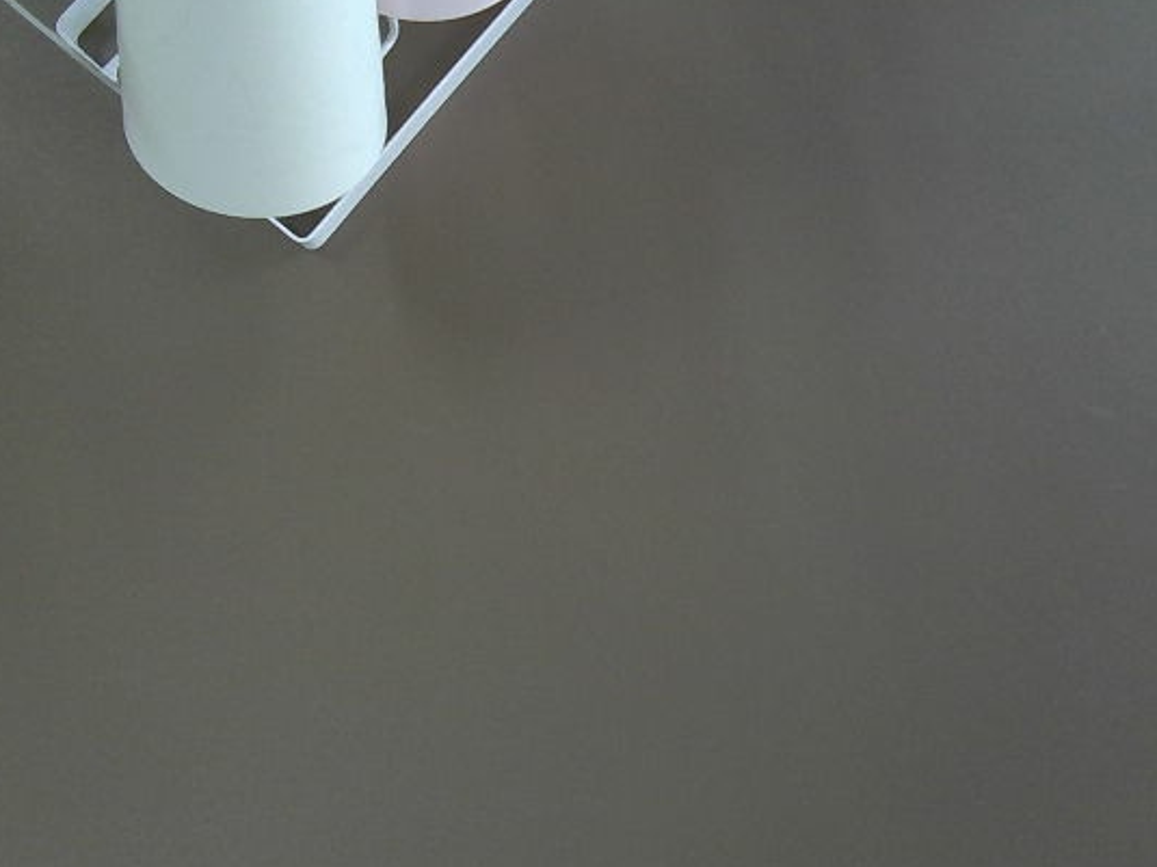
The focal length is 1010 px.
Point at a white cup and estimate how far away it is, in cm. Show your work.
Location: (251, 78)
Endpoints: (119, 31), (374, 19)
Size in the image = sqrt((374 - 119)**2 + (31 - 19)**2) = 255 px
Real size ~ 5.7 cm
Distance from the camera = focal length * real size / size in the image = 1010 * 5.7 / 255 = 22.6 cm
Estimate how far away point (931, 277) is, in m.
0.335
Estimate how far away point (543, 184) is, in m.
0.342
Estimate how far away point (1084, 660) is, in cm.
32.2
